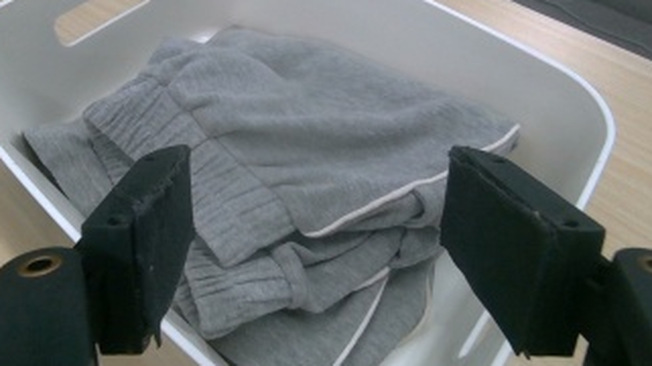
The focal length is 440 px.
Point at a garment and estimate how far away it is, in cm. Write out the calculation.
Pixel: (326, 133)
Endpoints: (173, 40), (428, 302)
Apparent size = sqrt((428 - 173)**2 + (302 - 40)**2) = 366 px
Actual size ~ 20.7 cm
Distance = focal length * actual size / apparent size = 440 * 20.7 / 366 = 24.9 cm
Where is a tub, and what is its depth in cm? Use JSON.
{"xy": [1, 33], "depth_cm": 23.5}
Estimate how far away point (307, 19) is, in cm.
30.2
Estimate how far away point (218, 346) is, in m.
0.20
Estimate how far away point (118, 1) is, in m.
0.39
